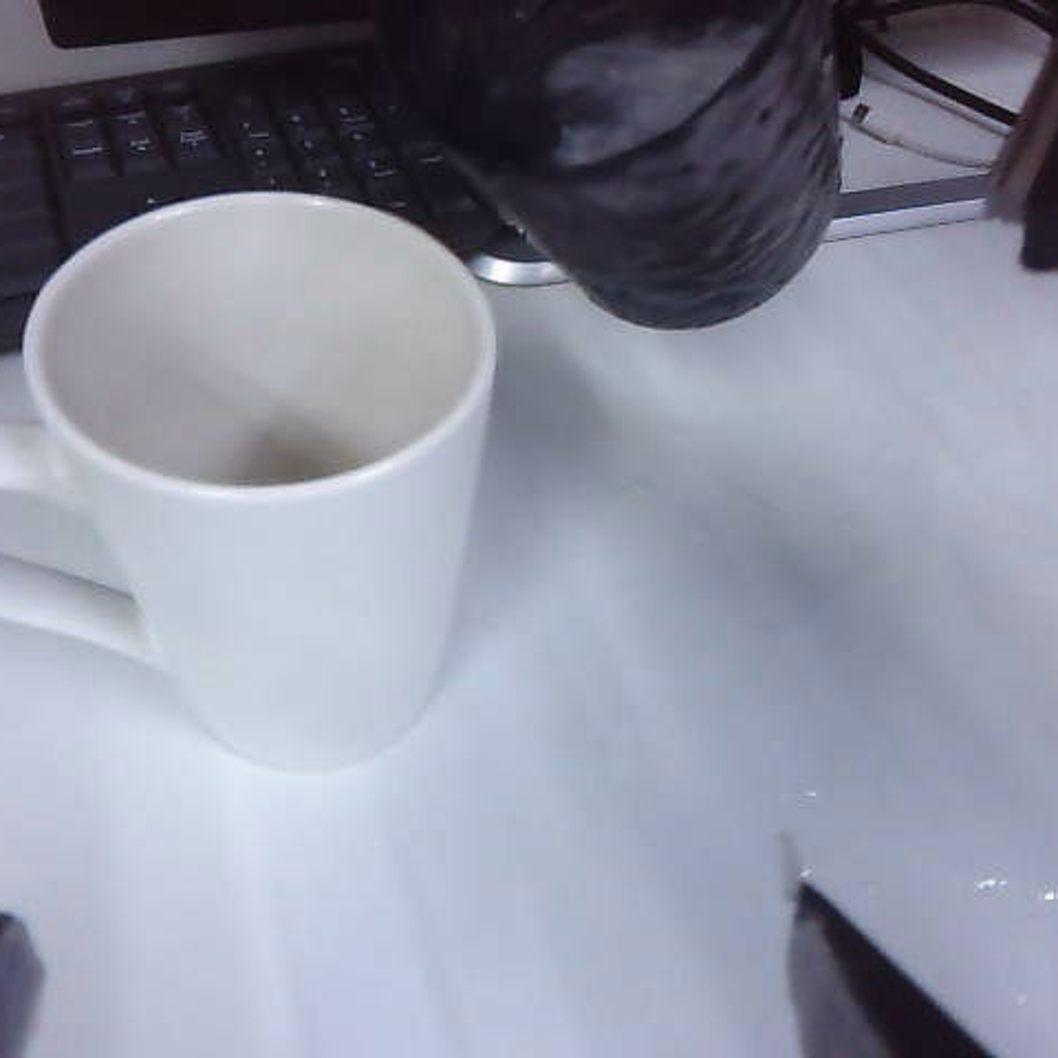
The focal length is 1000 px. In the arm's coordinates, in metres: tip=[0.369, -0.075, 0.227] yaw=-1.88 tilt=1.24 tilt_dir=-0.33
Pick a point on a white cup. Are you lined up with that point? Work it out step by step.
White cup: pixel (256, 369)
Going straight down, the gripper lands: below the image
Offset right in the image ~ -0.047 m
Offset up in the image ~ 0.150 m
Image right, in the arm's axes = (cos(yaw), sin(yaw)) = (cos(-1.88), sin(-1.88)) = (-0.304, -0.953)
Image up, in the arm's axes = (-sin(yaw), cos(yaw)) = (0.953, -0.304)
Move = offset right * image right + offset up * image up = -0.047 * (-0.304, -0.953) + 0.150 * (0.953, -0.304) = (0.157, -0.001) m
Goal = tip + move = (0.369, -0.075) + (0.157, -0.001) = (0.526, -0.076) m
Distance to move = sqrt(0.157**2 + (-0.001)**2) = 0.157 m
Lined up (within 0.02 m)? 0.157 >= 0.02, so no
